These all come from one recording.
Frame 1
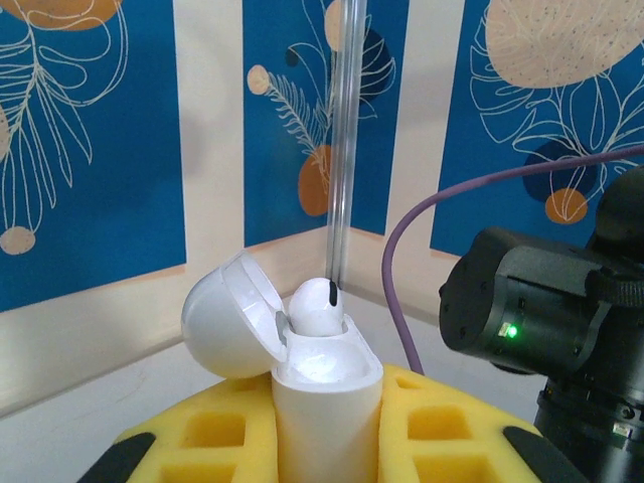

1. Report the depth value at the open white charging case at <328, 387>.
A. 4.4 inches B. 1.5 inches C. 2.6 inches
C
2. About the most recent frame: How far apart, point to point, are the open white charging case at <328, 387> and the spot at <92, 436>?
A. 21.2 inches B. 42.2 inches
A
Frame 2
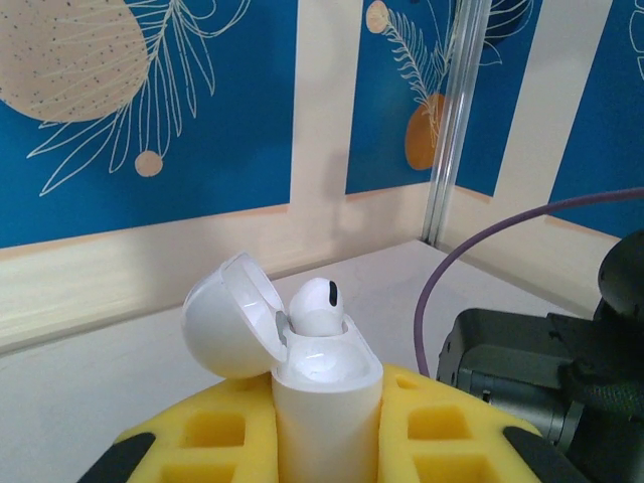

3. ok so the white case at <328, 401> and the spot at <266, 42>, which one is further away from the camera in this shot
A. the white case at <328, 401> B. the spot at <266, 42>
B
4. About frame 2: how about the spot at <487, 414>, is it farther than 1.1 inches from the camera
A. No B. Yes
B
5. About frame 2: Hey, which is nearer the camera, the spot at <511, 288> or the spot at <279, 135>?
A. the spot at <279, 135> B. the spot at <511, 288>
A
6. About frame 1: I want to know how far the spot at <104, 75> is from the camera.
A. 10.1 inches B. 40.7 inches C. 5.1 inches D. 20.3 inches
D
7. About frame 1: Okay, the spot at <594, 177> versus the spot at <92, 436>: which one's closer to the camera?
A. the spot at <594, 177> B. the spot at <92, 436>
B
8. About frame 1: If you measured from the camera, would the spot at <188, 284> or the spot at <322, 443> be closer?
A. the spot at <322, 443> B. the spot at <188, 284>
A
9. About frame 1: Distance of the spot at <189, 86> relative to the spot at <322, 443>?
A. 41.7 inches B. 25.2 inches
B
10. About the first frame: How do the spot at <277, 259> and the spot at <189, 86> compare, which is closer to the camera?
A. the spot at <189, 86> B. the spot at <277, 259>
A
